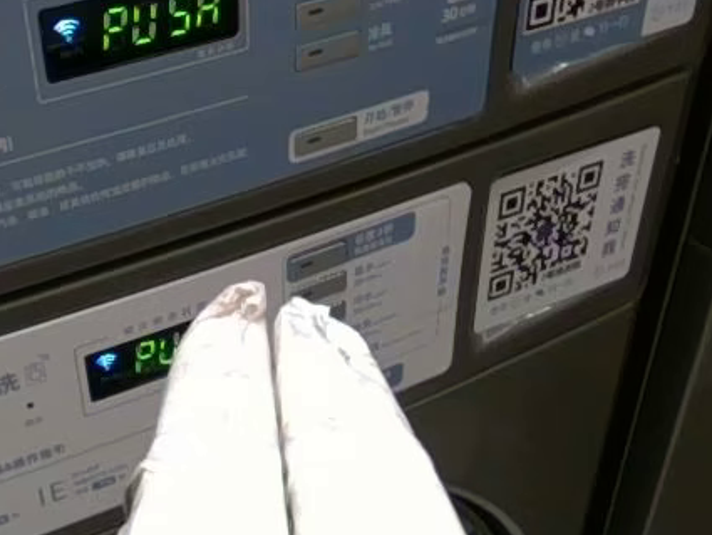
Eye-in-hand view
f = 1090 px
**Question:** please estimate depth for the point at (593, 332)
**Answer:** About 623 millimetres.

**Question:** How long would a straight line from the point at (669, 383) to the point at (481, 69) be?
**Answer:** I get 337 millimetres.

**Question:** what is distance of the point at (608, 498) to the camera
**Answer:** Its depth is about 797 millimetres.

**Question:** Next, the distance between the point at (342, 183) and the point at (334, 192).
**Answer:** Roughly 6 millimetres in a straight line.

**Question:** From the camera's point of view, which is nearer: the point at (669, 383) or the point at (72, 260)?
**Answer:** The point at (72, 260) is closest.

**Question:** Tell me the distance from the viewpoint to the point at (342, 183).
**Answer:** Close to 450 millimetres.

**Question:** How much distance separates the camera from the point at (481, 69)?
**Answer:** Estimated at 466 millimetres.

